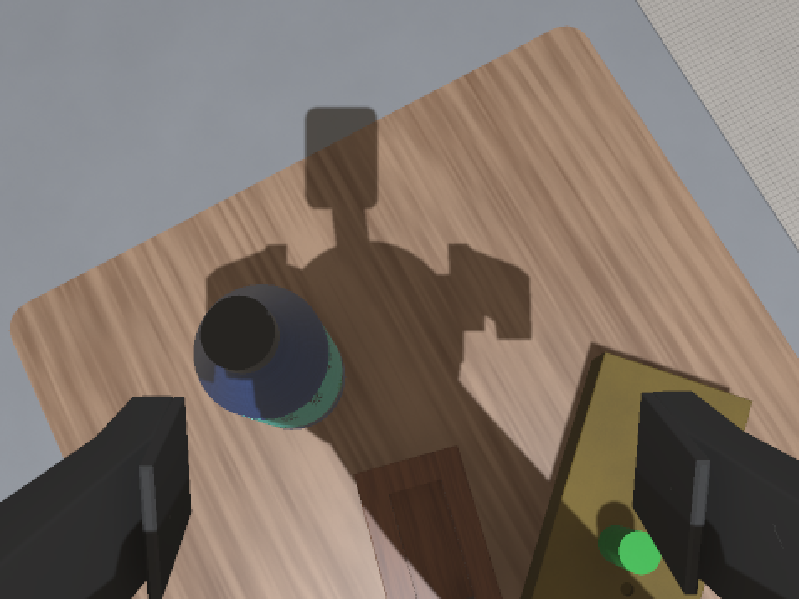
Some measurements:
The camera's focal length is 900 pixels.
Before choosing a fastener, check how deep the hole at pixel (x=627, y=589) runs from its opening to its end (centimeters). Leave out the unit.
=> 0.6
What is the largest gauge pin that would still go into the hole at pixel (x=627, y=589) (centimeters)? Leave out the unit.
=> 0.7
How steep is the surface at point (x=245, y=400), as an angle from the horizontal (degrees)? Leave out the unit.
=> 63
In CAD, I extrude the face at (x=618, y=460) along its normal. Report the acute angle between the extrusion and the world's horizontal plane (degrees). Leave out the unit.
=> 90
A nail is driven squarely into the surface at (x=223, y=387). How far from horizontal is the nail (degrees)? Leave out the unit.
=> 27
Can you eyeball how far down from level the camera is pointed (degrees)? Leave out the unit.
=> 79
